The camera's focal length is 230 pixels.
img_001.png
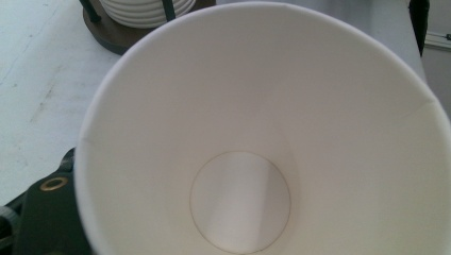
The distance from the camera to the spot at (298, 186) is 10.6 centimetres.
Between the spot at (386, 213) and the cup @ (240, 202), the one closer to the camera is the spot at (386, 213).
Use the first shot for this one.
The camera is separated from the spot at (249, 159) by 12.5 centimetres.
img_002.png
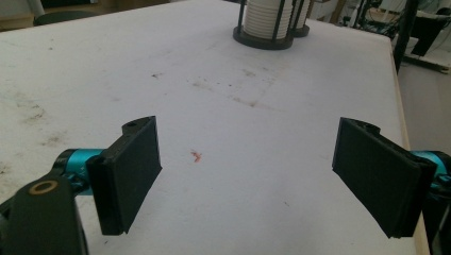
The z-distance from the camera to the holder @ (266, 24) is 36.9 centimetres.
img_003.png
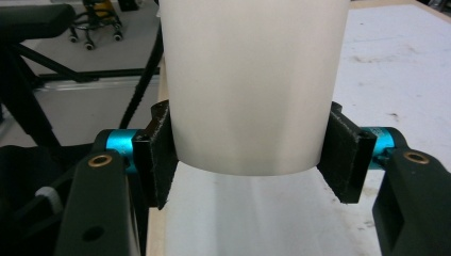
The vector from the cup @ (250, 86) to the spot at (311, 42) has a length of 2.2 centimetres.
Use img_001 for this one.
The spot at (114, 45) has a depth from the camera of 17.0 centimetres.
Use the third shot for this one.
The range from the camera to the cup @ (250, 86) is 7.1 centimetres.
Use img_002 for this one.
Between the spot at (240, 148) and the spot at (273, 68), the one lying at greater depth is the spot at (273, 68).
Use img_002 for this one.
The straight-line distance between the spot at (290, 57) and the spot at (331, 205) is 26.6 centimetres.
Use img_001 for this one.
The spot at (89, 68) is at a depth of 17.0 centimetres.
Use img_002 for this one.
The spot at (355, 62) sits 37.8 centimetres from the camera.
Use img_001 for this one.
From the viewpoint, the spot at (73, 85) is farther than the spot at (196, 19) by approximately 9.5 centimetres.
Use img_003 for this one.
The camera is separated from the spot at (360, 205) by 19.4 centimetres.
